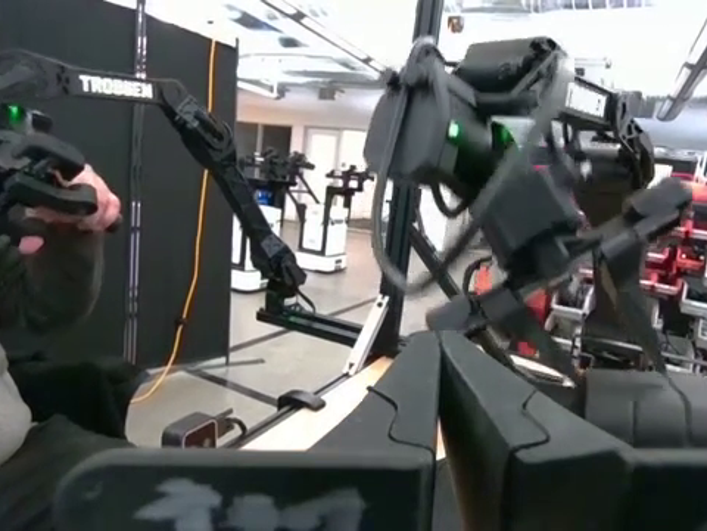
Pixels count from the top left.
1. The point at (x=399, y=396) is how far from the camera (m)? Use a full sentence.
From the lens, the point at (x=399, y=396) is about 0.071 m away.
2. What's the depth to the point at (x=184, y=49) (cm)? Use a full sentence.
From the viewpoint of this photo, the point at (x=184, y=49) is 199.8 cm away.
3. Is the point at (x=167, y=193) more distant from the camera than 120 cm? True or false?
true
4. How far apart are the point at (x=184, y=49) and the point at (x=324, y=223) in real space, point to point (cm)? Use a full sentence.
A straight line from the point at (x=184, y=49) to the point at (x=324, y=223) would be 201.4 cm long.
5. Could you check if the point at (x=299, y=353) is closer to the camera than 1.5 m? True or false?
false
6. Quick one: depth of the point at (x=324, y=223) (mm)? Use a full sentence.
The depth of the point at (x=324, y=223) is 3878 mm.
